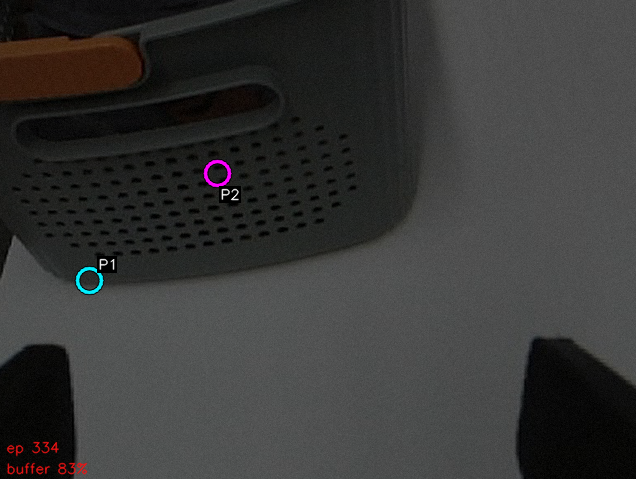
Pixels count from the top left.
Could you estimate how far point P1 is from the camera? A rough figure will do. 19 in or so.
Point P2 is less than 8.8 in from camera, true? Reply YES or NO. NO
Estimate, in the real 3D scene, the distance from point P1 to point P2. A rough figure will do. I'd say 5 in.
